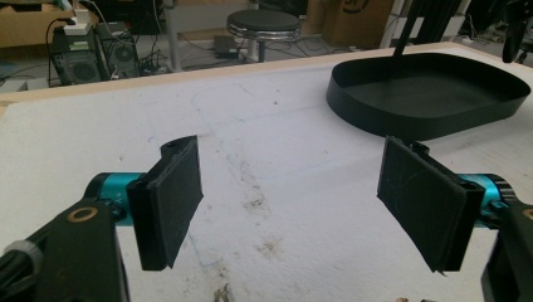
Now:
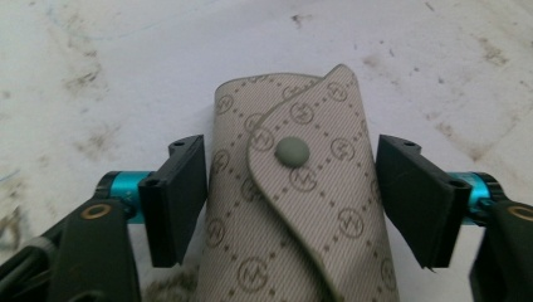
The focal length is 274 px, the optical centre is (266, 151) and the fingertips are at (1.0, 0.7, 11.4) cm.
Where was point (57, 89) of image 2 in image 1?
[239, 208]
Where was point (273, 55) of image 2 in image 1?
[374, 202]
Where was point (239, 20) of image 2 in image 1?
[346, 175]
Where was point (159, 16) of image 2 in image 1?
[295, 167]
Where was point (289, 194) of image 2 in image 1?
out of view
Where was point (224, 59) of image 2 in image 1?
[341, 201]
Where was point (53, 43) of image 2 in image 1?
[232, 177]
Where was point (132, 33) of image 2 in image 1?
[280, 176]
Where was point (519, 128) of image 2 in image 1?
out of view
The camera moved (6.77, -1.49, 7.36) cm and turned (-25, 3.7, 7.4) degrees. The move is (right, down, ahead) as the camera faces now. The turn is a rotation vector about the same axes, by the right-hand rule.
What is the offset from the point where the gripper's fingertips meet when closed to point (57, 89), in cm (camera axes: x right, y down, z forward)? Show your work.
In image 1: (239, 208)
Lens distortion: small
Corrected for the turn = (239, 208) rotated by (25, -3.7, -7.4) degrees = (220, 91)
Parallax in x = 220 − 57 = 163 px
Pixels from centre = 220 − 266 = -46 px
Depth = (focal length × move right − pixels from centre × move ahead) / parallax = (274 × 6.77 − (-46) × 7.36) / 163 = (1854.98 − (-338.56)) / 163 = 2193.54 / 163 = 13.5 cm
Right of the camera ≈ -10.5 cm
Down from the camera ≈ -3.0 cm
Offset = (right, down, depth) − fingertips = (-10.5, -3.0, 13.5) − (1.0, 0.7, 11.4) = (-11.5, -3.7, 2.1) cm
Is that point where the fingertips would close? no
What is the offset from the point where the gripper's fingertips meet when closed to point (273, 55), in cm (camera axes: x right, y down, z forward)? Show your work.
In image 1: (374, 202)
Lens distortion: small
Corrected for the turn = (374, 202) rotated by (25, -3.7, -7.4) degrees = (354, 67)
Parallax in x = 354 − 273 = 81 px
Pixels from centre = 354 − 266 = 88 px
Depth = (focal length × move right − pixels from centre × move ahead) / parallax = (274 × 6.77 − 88 × 7.36) / 81 = (1854.98 − 647.68) / 81 = 1207.3 / 81 = 14.9 cm
Right of the camera = (x − centre x) × depth / focal length = (273 − 266) × 14.9 / 274 = 0.4 cm
Down from the camera = (y − centre y) × depth / focal length = (55 − 151) × 14.9 / 274 = -5.2 cm
Offset = (right, down, depth) − fingertips = (0.4, -5.2, 14.9) − (1.0, 0.7, 11.4) = (-0.6, -5.9, 3.5) cm
Is that point where the fingertips would close? no
